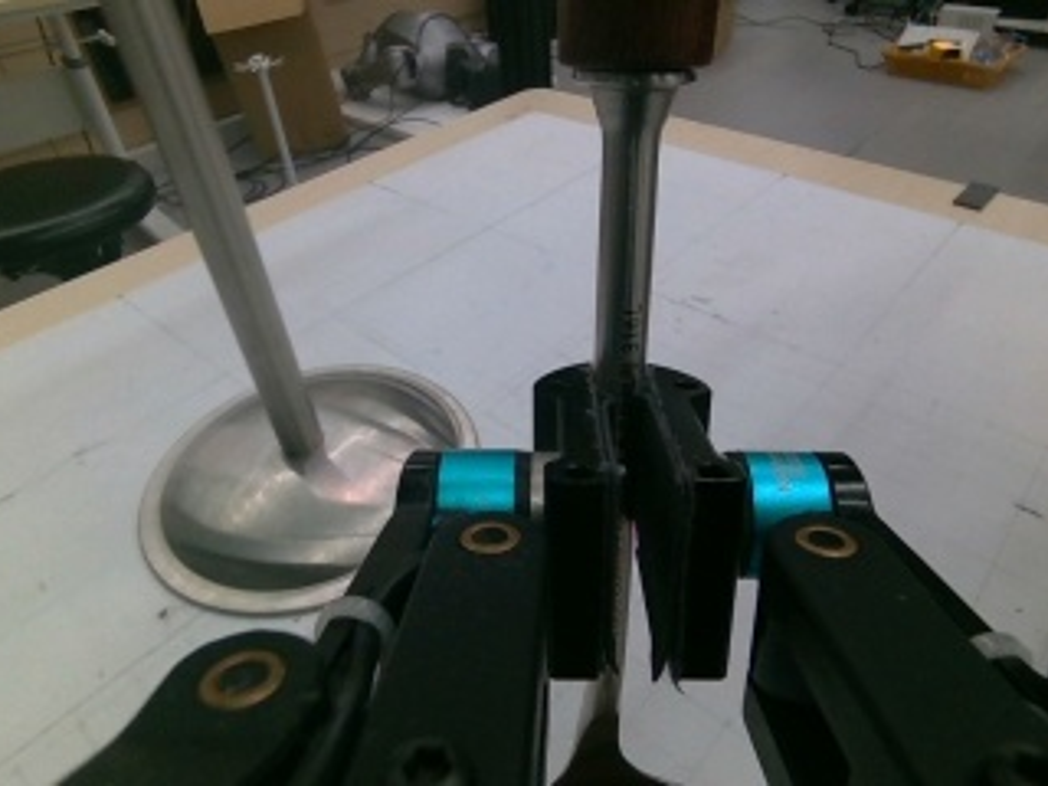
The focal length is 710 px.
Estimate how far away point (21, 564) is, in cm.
29.1
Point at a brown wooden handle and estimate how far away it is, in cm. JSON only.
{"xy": [617, 34], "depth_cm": 8.2}
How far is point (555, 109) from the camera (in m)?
0.666
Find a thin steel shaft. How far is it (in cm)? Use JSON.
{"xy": [155, 50], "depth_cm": 20.1}
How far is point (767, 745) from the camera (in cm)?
7.3
